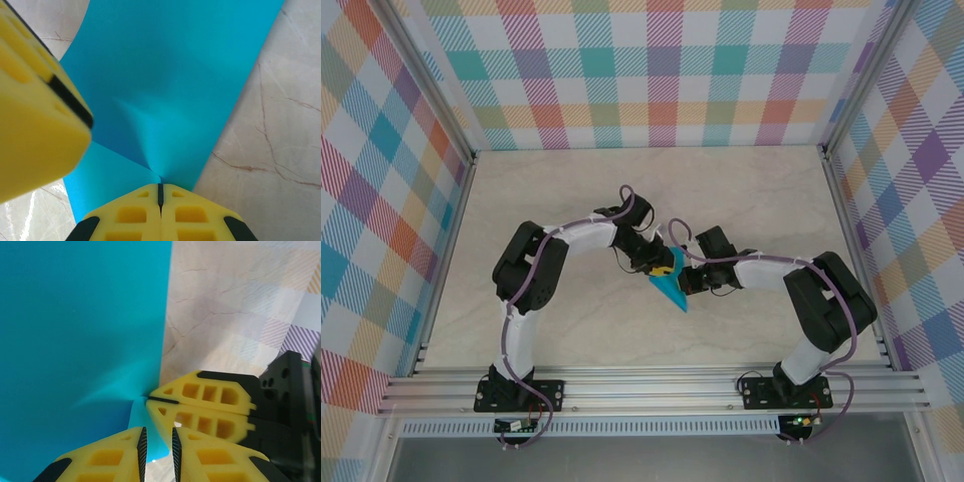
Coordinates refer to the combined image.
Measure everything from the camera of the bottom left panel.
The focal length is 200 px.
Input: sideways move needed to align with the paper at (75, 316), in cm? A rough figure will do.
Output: 3 to the left
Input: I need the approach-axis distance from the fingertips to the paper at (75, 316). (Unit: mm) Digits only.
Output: 7
